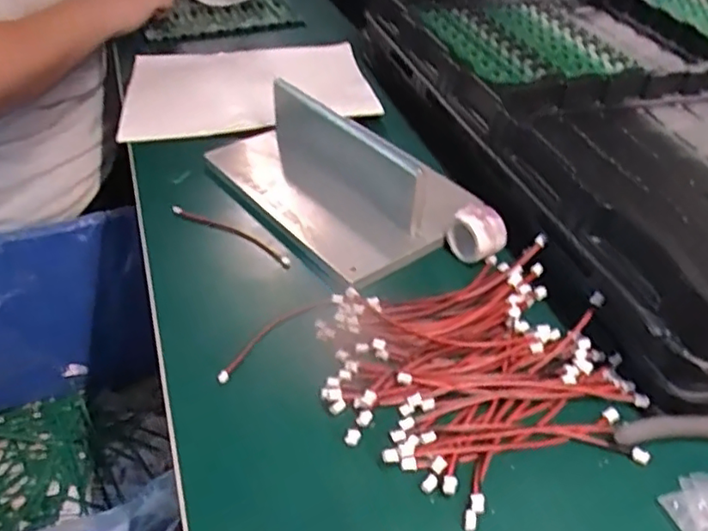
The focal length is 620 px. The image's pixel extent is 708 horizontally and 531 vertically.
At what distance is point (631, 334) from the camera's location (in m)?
0.348

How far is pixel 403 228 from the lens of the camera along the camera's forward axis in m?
0.437

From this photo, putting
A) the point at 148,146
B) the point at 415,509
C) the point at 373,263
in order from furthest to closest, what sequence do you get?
the point at 148,146 > the point at 373,263 > the point at 415,509

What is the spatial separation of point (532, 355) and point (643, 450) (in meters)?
0.075

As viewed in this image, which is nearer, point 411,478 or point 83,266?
point 411,478

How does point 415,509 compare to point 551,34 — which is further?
point 551,34

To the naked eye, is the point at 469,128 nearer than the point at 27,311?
Yes

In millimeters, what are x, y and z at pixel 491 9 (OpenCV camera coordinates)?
(145, -271, 659)

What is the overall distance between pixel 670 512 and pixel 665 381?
0.065m

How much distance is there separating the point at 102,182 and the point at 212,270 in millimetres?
422

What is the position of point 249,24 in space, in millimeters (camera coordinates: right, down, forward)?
(-128, -297, 765)

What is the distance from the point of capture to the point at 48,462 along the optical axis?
725mm

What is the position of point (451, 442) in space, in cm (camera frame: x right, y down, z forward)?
(5.0, 9.1, 32.1)

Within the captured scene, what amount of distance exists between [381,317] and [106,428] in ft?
1.757

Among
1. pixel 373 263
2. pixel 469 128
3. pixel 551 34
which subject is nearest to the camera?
pixel 373 263

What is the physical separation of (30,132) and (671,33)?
0.692m

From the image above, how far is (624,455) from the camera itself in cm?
32.2

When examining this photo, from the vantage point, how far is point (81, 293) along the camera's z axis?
0.720 metres

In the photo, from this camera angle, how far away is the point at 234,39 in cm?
74.4

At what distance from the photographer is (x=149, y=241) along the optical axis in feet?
1.483

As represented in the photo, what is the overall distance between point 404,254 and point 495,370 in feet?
0.357

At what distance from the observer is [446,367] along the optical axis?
1.171 feet

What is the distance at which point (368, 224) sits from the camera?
1.473 ft
